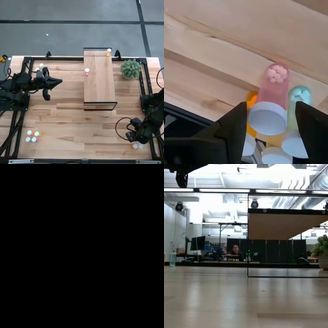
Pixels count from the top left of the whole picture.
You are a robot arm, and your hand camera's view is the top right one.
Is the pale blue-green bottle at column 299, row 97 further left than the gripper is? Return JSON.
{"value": false}
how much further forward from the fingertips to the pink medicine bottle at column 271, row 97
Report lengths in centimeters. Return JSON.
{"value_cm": 0.8}
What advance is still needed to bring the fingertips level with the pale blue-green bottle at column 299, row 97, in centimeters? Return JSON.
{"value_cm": 3.9}
